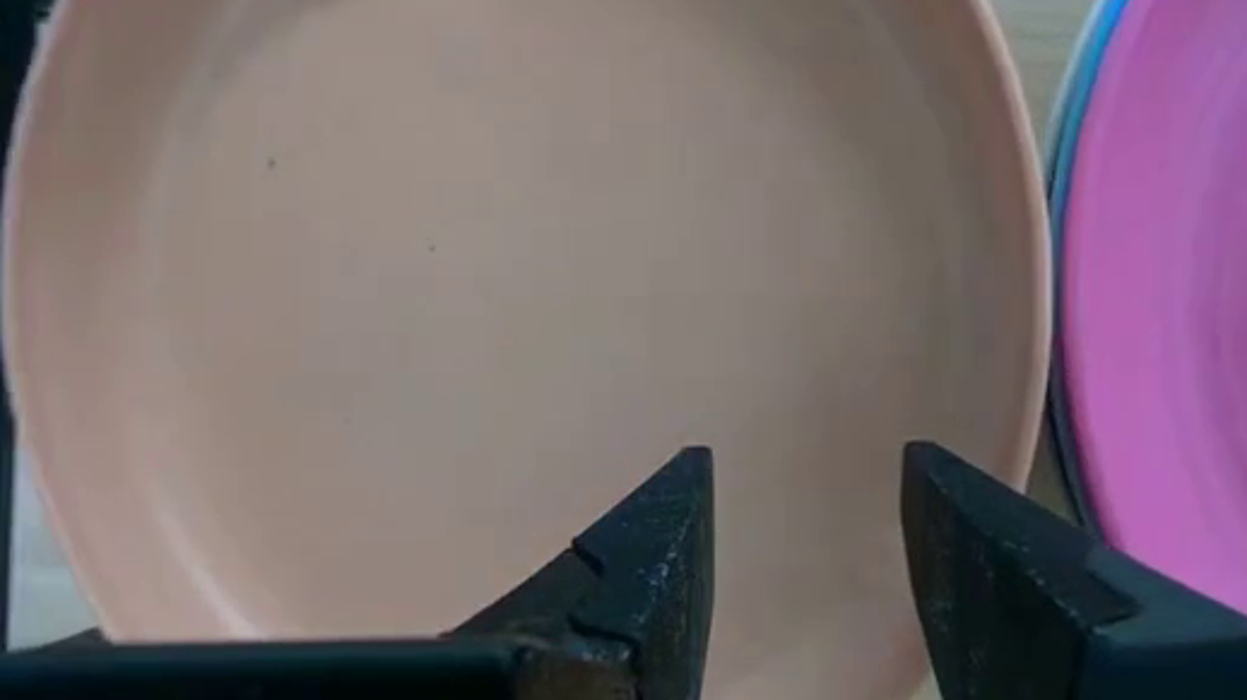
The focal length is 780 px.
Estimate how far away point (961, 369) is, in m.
0.138
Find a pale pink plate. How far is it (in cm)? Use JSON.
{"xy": [518, 198], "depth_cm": 16.0}
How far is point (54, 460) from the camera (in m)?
0.146
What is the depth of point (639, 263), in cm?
15.7
